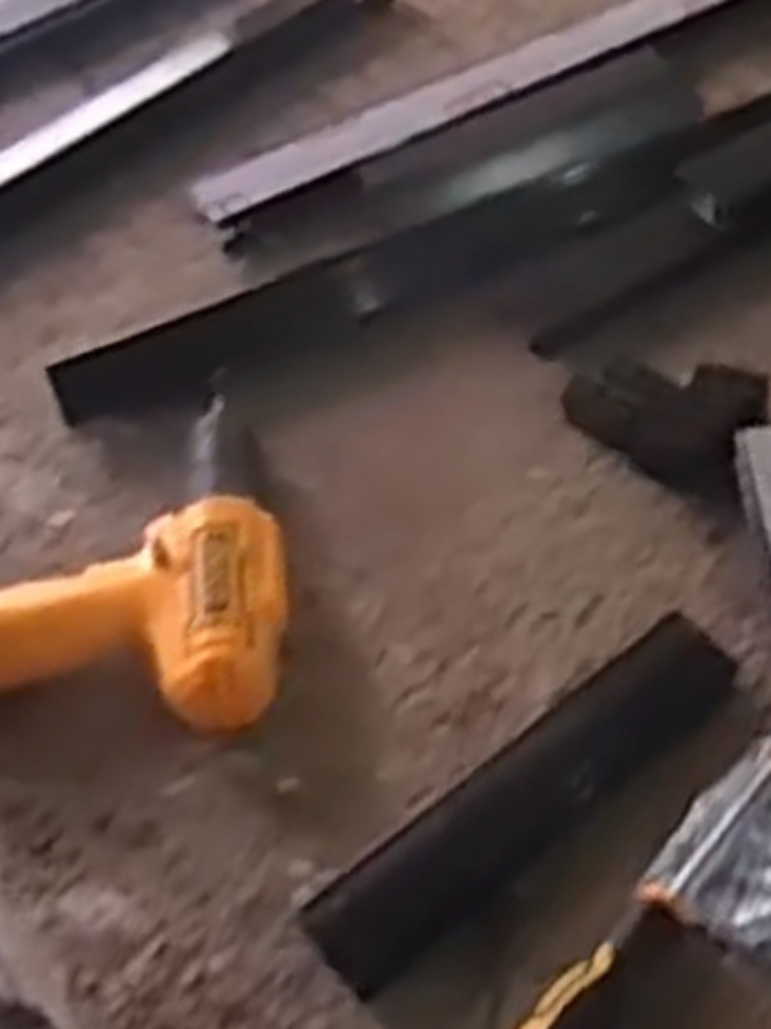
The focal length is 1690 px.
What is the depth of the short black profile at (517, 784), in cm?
79.5
